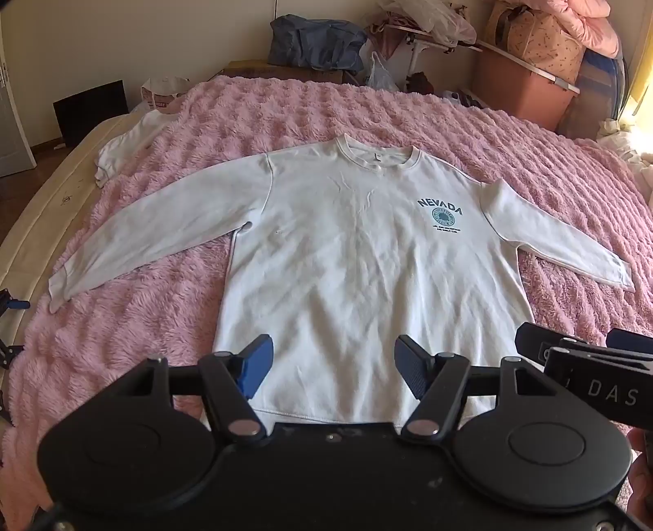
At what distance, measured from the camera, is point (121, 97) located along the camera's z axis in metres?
1.380

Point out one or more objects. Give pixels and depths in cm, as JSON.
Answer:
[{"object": "pink fleece blanket", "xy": [253, 110], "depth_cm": 72.8}]

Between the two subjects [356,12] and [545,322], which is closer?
[545,322]

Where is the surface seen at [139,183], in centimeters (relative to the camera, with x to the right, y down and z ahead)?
(-39.9, -17.4, 51.7)

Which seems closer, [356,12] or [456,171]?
[456,171]

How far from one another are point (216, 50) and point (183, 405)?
1.902m

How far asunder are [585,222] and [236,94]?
1.078 metres

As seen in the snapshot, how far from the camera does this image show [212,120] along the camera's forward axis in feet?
2.208

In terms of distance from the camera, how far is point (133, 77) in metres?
1.361

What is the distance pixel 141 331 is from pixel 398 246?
420mm

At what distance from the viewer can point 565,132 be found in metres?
1.237

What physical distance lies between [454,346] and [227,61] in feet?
6.262

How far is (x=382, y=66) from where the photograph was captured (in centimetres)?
147.2

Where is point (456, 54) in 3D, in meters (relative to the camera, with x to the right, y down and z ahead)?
(0.754, -1.313, 1.419)

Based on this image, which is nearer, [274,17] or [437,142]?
[437,142]

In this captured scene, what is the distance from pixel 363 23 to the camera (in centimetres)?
132.5

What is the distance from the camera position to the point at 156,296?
0.386 m

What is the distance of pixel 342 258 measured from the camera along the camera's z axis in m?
0.474
